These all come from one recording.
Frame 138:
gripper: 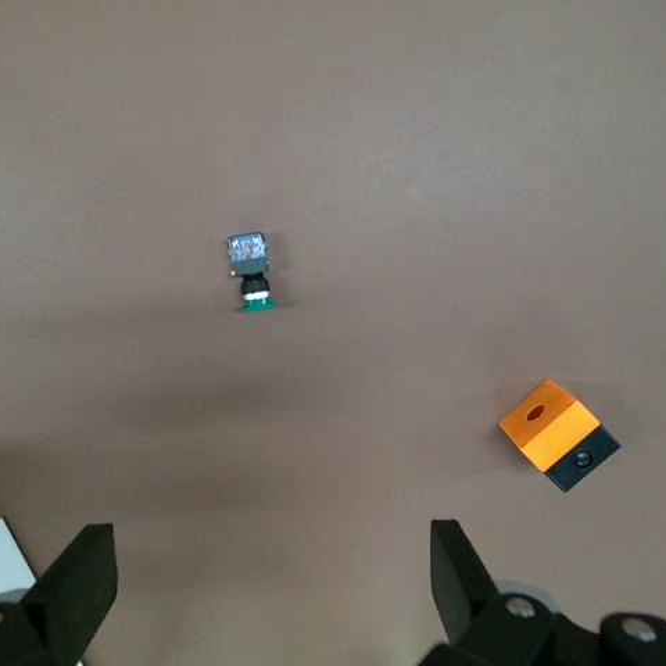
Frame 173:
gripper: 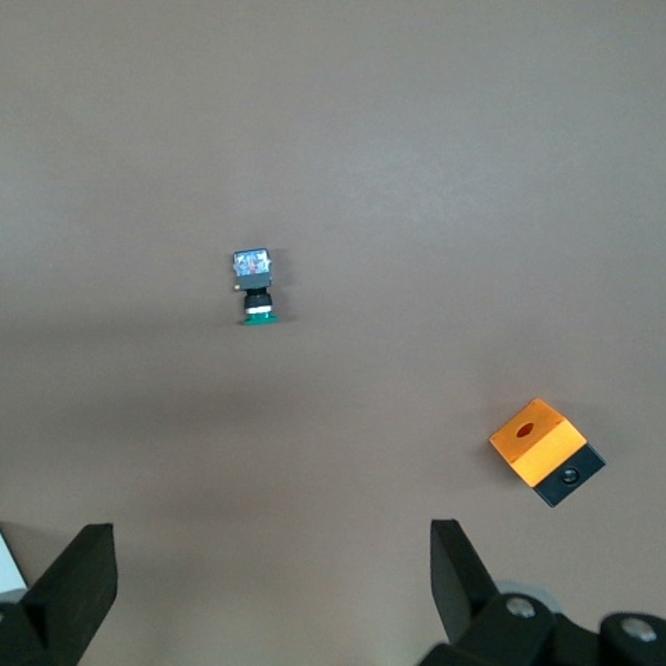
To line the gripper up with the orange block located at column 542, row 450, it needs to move 25 cm to the right.
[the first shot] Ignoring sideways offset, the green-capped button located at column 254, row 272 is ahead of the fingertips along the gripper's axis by 39 cm.
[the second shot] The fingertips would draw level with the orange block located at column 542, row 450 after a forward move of 36 cm.
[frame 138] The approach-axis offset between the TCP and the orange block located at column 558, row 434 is 34 cm.
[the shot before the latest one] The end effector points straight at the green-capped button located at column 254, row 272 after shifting 4 cm to the left and 8 cm up.
